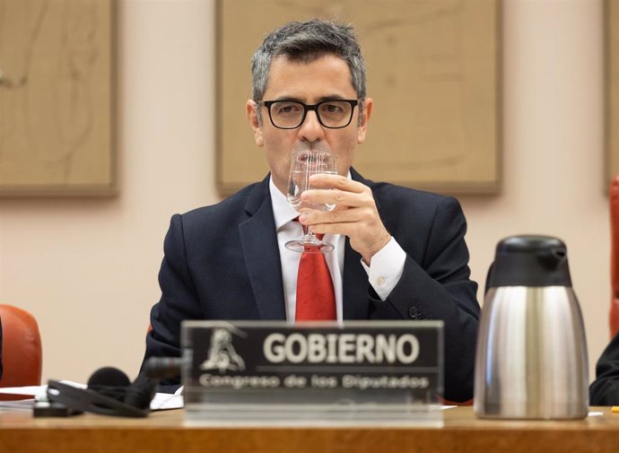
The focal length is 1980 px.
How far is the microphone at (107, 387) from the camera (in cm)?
266.4
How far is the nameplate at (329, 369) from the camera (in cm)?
229.5
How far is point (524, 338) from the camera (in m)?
2.553
